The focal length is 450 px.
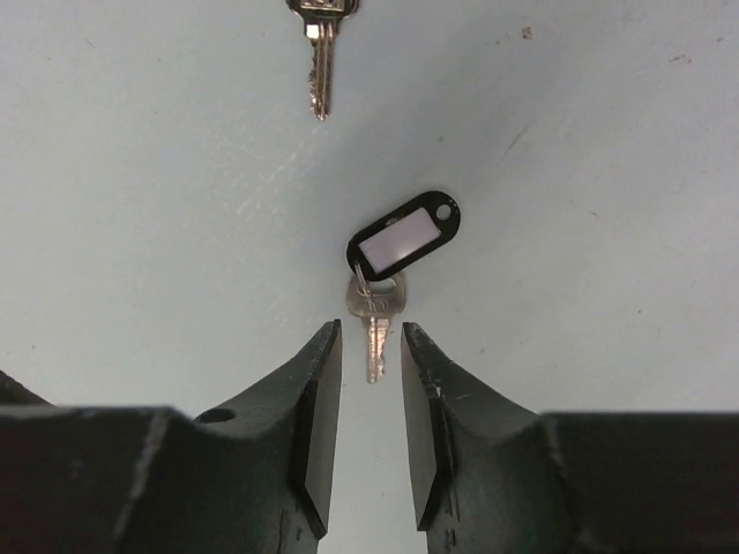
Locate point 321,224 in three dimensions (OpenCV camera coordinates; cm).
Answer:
(-2.1, -2.2, 18.0)

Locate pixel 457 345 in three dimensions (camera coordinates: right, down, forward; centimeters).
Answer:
(3.7, 2.9, 20.1)

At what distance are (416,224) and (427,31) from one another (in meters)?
0.070

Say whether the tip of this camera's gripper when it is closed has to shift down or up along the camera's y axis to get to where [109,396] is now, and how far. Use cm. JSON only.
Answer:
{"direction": "down", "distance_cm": 3.6}

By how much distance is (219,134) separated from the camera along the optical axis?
0.547 ft

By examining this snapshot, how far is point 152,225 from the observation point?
6.97 inches

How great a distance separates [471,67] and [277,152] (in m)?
0.078

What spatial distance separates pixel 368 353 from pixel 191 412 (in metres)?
0.087

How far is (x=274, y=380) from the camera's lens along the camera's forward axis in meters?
0.095

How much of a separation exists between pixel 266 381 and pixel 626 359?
18.1 centimetres

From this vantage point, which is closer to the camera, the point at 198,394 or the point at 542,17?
the point at 542,17

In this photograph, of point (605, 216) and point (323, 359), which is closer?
point (323, 359)

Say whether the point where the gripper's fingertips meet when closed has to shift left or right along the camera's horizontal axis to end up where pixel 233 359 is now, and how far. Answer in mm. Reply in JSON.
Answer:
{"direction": "left", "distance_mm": 61}

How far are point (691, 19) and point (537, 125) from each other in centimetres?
6.4

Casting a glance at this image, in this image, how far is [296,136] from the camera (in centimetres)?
16.9

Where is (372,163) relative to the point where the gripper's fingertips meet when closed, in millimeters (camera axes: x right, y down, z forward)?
(0, -61, 24)

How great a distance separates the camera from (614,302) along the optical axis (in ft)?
0.651

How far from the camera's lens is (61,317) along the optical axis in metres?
0.188

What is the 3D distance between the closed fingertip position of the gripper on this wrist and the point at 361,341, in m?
0.050

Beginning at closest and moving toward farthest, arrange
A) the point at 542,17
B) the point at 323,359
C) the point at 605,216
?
the point at 323,359, the point at 542,17, the point at 605,216

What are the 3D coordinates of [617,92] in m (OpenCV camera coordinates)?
(0.092, -0.071, 0.169)

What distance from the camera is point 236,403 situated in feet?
0.271

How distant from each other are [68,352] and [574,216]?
222 mm

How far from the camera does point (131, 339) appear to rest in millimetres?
193

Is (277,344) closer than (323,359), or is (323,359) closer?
(323,359)

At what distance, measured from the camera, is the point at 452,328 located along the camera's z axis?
19.8 centimetres

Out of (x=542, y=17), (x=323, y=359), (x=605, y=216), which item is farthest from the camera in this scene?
(x=605, y=216)
